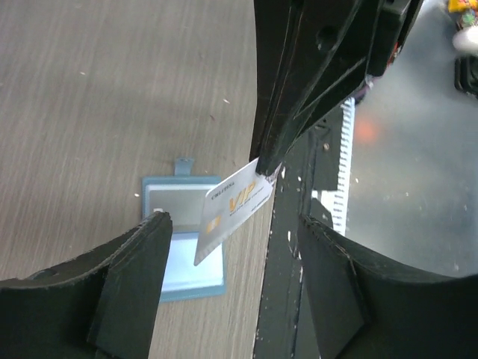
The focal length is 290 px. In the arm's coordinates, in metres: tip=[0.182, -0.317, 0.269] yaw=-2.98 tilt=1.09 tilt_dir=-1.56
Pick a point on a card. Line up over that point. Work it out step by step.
Card: at (234, 200)
Going straight down, the gripper lands at: (226, 218)
Offset right in the image ~ 0.005 m
Offset up in the image ~ 0.010 m
Image right, in the arm's axes = (cos(yaw), sin(yaw)) = (cos(-2.98), sin(-2.98)) = (-0.987, -0.161)
Image up, in the arm's axes = (-sin(yaw), cos(yaw)) = (0.161, -0.987)
Move = offset right * image right + offset up * image up = 0.005 * (-0.987, -0.161) + 0.010 * (0.161, -0.987) = (-0.003, -0.011) m
Target = tip + move = (0.182, -0.317) + (-0.003, -0.011) = (0.179, -0.328) m
Length of the move = sqrt((-0.003)**2 + (-0.011)**2) = 0.011 m
Lined up to begin with (within 0.02 m)? 0.011 < 0.02, so yes
